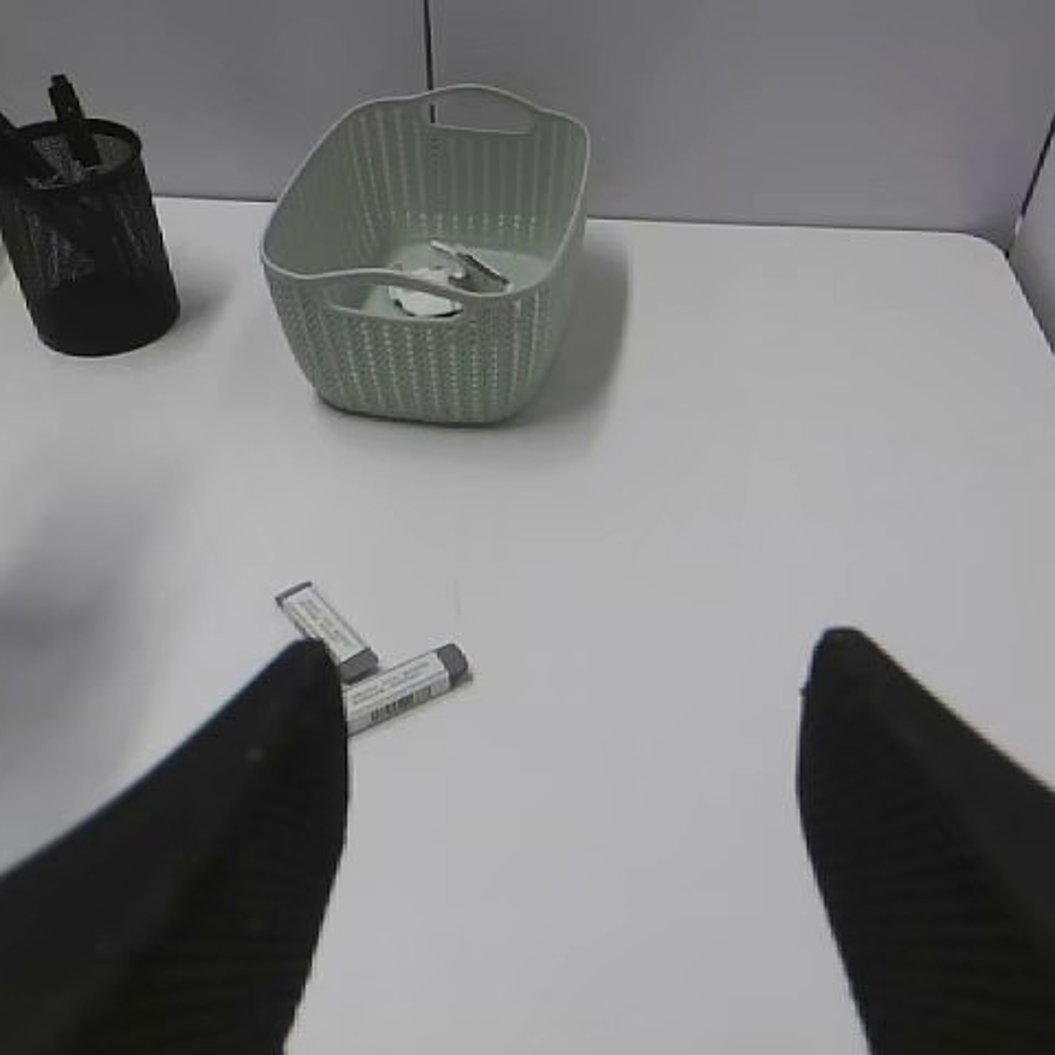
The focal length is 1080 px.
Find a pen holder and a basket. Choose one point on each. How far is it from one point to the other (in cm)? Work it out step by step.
Pen holder: pixel (82, 231), depth ≈ 55.0 cm
Basket: pixel (394, 181), depth ≈ 66.0 cm
Gap across the image ≈ 14.9 cm
Depth gap = 66.0 - 55.0 = 11.0 cm
Distance = √(gap across the image² + depth gap²) = √(14.9² + 11.0²) = 18.5 cm
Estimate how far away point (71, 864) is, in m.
0.077
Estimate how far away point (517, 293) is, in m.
0.499
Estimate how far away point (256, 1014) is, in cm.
9.0
